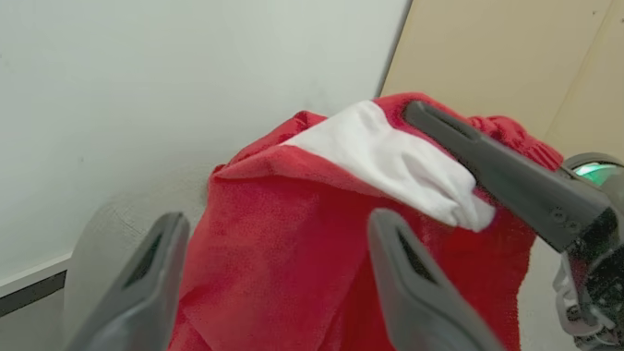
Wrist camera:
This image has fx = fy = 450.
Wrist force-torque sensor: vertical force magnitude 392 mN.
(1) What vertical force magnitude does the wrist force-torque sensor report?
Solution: The wrist force-torque sensor reports a vertical force magnitude of 392 mN.
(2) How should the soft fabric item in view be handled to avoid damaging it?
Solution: It should be gripped gently by a folded edge and moved slowly so that the fabric does not snag or stretch.
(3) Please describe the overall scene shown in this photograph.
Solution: A red cloth item with a white section is held up by a dark robotic gripper that enters from the right. Two blurred grey gripper fingers appear in the foreground at the bottom of the view. Behind them are a pale wall, a tan panel and a rounded light grey surface.
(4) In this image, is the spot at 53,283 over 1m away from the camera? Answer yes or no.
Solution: no
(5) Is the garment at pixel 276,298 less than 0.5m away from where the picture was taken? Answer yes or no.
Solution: yes
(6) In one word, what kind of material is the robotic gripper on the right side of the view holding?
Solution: Fabric
